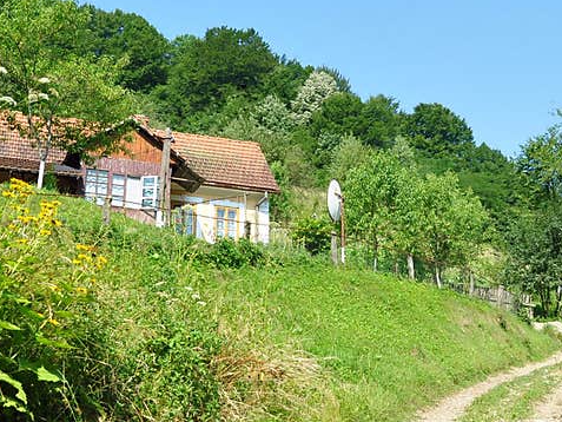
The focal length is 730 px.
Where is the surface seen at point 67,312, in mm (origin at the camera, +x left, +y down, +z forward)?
(1651, 788, 5618)

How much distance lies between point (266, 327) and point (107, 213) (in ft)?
24.2

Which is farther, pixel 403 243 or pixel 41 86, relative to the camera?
pixel 403 243

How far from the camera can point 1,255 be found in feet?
17.3

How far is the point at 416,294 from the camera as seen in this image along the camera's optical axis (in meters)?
23.7

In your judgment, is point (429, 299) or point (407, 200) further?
point (407, 200)

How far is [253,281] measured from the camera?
1753cm

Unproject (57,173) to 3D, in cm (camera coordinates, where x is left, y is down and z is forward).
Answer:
(937, -155, 3044)

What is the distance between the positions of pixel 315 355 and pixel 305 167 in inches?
1791

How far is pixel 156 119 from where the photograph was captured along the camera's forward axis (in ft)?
203

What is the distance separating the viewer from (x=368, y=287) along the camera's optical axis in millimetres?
21602

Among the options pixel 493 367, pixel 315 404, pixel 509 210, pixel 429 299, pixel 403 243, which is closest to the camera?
pixel 315 404

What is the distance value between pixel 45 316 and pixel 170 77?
6936cm

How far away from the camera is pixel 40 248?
5.90 metres

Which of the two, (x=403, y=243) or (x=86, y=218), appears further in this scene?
(x=403, y=243)

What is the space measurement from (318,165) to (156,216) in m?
36.9

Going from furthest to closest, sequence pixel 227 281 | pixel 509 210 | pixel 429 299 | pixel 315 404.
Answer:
1. pixel 509 210
2. pixel 429 299
3. pixel 227 281
4. pixel 315 404

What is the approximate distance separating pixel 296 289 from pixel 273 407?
909 centimetres

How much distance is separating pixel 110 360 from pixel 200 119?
5978 centimetres

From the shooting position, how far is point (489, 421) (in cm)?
1153

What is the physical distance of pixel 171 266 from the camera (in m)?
11.4

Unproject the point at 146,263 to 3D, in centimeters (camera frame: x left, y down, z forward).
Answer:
(227, 88, 1228)

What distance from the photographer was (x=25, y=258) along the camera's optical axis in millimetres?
5334
